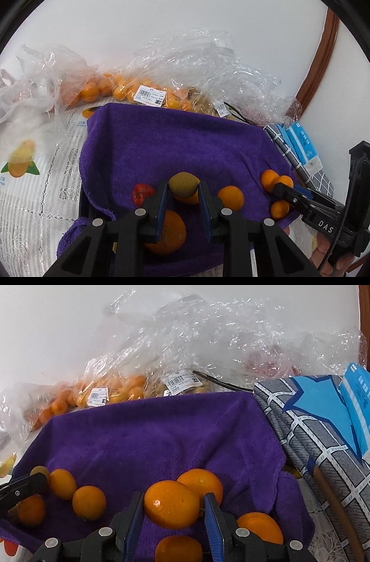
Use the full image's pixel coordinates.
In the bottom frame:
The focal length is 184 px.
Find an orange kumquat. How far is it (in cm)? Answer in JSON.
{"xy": [172, 504], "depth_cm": 9.9}
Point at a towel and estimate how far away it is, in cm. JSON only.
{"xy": [158, 439], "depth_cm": 22.4}
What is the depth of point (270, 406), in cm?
17.4
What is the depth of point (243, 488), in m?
0.153
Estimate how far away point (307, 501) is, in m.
0.136
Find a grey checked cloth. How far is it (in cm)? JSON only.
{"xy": [319, 451], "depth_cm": 11.9}
